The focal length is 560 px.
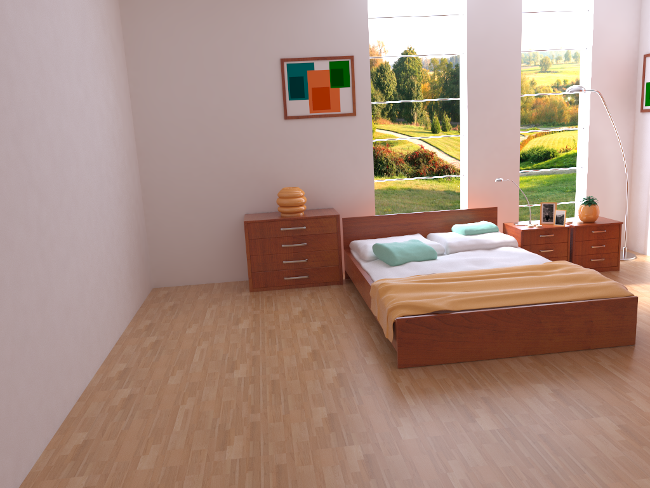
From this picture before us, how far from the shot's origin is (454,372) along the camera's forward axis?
3.09 metres

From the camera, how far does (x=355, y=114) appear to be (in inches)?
199

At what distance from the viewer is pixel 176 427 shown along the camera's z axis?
8.72 feet

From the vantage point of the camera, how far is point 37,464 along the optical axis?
2.42 m

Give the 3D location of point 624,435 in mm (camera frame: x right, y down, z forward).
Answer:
(1272, 814, 2393)

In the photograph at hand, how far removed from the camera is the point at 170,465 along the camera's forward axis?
2.36 meters

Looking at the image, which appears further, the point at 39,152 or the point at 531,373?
the point at 531,373

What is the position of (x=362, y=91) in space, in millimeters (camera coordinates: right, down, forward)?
(332, -1363, 5027)

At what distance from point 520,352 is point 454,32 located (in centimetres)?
501

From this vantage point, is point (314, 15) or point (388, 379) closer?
point (388, 379)

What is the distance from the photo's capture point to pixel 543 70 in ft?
22.9

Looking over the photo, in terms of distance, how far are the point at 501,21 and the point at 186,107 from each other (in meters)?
2.91

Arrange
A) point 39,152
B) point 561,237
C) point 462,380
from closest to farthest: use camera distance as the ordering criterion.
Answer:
point 39,152 < point 462,380 < point 561,237

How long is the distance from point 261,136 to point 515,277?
2545 millimetres

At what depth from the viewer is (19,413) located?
7.60 ft

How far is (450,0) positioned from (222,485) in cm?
646

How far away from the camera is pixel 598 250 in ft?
15.9

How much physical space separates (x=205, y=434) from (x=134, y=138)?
121 inches

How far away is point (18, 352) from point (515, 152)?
446 centimetres

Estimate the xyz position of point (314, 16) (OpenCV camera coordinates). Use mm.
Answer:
(-90, -1963, 4855)

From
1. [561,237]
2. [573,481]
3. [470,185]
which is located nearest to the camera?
[573,481]

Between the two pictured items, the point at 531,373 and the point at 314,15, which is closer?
the point at 531,373

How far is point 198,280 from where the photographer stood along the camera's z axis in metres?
5.19
